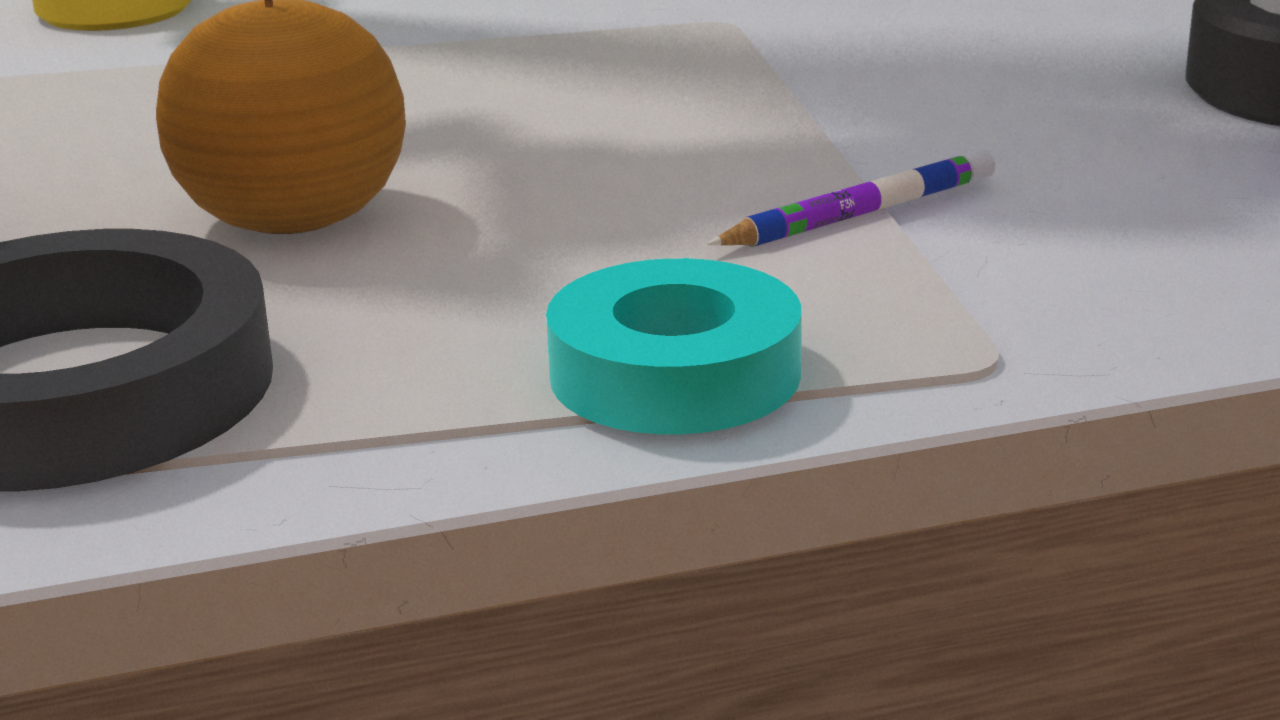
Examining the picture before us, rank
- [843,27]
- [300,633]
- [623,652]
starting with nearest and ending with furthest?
[300,633], [843,27], [623,652]

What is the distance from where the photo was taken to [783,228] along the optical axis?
57.2cm

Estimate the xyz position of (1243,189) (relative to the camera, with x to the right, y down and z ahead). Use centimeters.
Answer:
(19.7, -5.6, 61.2)

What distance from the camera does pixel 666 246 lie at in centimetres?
57.5

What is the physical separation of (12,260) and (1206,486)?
128.5cm

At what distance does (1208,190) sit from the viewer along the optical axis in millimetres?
612

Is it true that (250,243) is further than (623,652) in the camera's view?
No

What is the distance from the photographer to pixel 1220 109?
0.680 meters

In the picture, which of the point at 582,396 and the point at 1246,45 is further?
the point at 1246,45

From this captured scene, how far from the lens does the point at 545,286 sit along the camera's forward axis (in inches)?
21.68

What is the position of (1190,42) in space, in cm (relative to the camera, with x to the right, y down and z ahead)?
(20.3, -11.7, 69.2)

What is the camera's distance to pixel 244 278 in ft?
1.647

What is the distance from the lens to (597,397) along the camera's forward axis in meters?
0.471

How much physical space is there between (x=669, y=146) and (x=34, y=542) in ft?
0.951

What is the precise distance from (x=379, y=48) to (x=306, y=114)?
41mm

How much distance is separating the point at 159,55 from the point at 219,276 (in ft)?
0.995

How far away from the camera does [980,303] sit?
53.9 centimetres
